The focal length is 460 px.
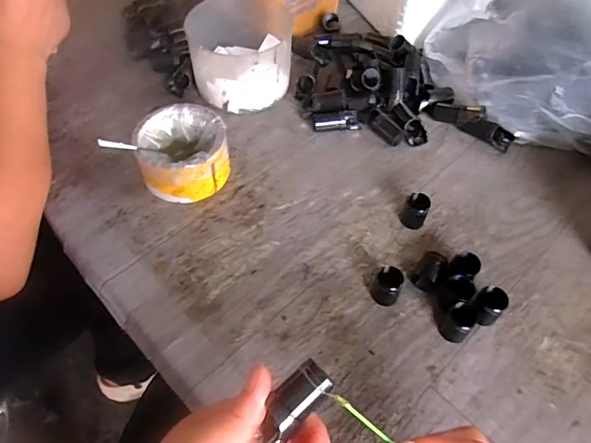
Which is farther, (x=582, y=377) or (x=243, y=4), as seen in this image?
(x=243, y=4)

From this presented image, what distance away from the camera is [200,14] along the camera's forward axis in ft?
1.627

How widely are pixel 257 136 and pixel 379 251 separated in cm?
18.8

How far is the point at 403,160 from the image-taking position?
19.13 inches

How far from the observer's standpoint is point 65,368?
3.516 feet

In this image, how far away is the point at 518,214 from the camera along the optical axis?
1.475 feet

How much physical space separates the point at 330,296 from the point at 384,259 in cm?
6.2

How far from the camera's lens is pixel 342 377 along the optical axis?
1.160 ft

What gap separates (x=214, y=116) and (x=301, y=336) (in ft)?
0.742

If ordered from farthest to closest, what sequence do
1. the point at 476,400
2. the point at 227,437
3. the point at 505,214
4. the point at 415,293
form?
the point at 505,214 → the point at 415,293 → the point at 476,400 → the point at 227,437

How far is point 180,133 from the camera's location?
1.514 ft

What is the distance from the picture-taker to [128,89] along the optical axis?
540 mm

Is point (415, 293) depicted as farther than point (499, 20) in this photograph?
No

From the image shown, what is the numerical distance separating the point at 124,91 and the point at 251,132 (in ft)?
0.532

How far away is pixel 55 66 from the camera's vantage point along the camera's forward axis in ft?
1.854

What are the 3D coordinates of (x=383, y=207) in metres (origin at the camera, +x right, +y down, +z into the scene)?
(0.085, -0.014, 0.449)

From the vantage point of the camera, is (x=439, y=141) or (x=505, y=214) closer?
(x=505, y=214)

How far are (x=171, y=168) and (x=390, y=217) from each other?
0.207 metres

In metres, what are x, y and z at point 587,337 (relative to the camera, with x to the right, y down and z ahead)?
(0.236, 0.094, 0.374)

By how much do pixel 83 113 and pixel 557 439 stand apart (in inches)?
21.06

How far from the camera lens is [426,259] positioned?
15.60 inches

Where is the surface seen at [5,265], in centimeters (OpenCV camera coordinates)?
(-25.1, 3.8, 40.2)

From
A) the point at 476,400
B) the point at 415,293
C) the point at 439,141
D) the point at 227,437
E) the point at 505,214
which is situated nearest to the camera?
the point at 227,437
